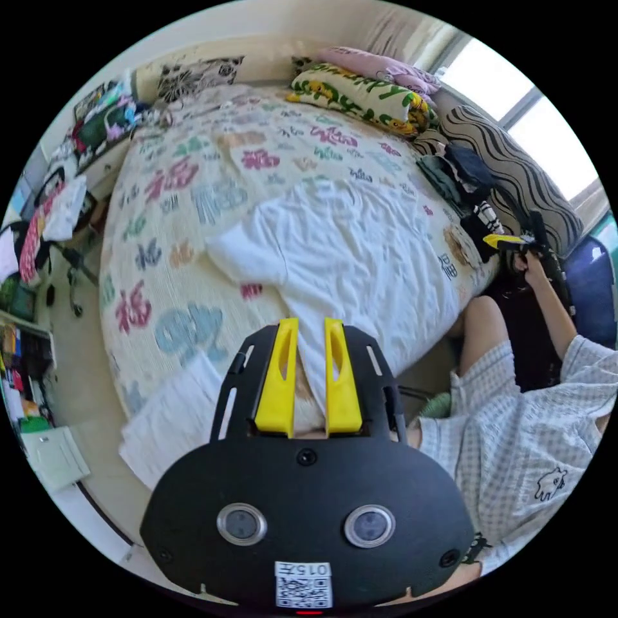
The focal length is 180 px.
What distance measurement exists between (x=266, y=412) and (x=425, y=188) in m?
0.98

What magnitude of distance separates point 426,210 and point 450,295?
35.6 cm

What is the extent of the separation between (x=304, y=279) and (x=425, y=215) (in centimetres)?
55.8

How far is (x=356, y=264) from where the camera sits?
42.6 centimetres

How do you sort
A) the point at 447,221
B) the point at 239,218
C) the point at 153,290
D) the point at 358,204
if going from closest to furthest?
the point at 153,290 < the point at 239,218 < the point at 358,204 < the point at 447,221

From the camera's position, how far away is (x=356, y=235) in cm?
44.4

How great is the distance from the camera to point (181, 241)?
35.6cm

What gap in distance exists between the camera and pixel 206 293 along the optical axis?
1.148 ft

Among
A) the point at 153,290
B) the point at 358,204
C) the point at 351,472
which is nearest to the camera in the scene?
the point at 351,472

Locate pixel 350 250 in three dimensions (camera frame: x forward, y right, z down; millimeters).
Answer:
(431, 100, -163)

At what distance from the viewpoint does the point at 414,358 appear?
44.5 cm

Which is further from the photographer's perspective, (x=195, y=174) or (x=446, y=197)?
(x=446, y=197)

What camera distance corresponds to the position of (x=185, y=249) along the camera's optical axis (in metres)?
0.35

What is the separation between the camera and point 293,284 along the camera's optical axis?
0.39 m

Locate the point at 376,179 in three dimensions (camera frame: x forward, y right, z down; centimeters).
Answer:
(52.2, 23.8, -49.3)

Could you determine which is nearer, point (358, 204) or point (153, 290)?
point (153, 290)

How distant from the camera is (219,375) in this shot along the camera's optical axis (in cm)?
31.4

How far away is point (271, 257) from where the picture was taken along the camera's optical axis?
0.39m

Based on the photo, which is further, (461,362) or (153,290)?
(461,362)

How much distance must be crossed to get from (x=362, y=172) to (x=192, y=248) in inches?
24.05

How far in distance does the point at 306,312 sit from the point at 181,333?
0.27 m

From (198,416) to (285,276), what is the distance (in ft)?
1.07

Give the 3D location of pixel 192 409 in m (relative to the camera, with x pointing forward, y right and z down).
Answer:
(0.251, -0.205, 0.162)
